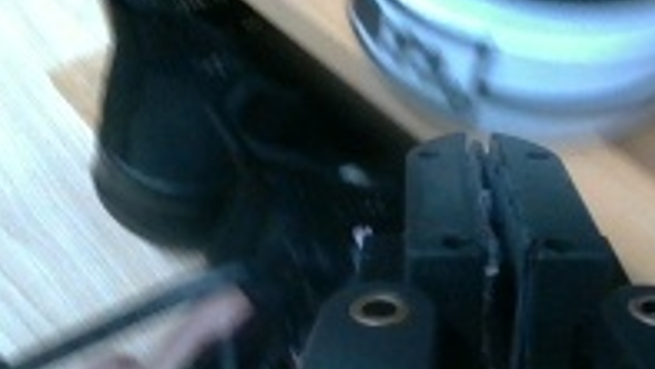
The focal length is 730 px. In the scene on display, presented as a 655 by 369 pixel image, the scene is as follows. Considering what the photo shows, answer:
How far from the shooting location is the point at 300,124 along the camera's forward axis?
8.80 inches

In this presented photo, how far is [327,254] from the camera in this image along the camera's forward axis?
208 millimetres

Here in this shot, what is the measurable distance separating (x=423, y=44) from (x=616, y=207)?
45 millimetres

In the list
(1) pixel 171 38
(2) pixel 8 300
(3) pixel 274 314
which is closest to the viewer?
(3) pixel 274 314

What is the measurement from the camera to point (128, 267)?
339 mm

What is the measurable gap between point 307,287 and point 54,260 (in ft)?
0.583

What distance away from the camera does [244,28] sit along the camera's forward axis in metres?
0.278

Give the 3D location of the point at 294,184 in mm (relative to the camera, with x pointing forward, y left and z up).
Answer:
(211, 9, 0)

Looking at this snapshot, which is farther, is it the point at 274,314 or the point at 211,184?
the point at 211,184

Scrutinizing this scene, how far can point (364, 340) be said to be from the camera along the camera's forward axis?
0.225 ft

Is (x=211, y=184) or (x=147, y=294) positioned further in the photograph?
(x=147, y=294)

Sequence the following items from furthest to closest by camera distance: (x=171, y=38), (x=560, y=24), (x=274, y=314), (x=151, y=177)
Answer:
1. (x=151, y=177)
2. (x=171, y=38)
3. (x=274, y=314)
4. (x=560, y=24)

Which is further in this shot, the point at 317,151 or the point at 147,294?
the point at 147,294

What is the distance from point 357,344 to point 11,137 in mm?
360

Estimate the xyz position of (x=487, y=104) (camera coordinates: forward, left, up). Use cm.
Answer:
(10.6, -2.4, 1.2)

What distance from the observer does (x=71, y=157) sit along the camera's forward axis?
379 millimetres

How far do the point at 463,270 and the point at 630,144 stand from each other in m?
0.075

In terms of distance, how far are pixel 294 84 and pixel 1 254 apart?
18.5 cm

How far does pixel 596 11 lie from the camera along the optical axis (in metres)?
0.111

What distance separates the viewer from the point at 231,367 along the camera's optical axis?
0.646ft

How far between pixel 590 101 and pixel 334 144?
0.348 feet

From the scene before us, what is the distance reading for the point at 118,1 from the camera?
0.838 ft

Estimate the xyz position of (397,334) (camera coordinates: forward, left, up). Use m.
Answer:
(0.070, -0.007, -0.014)
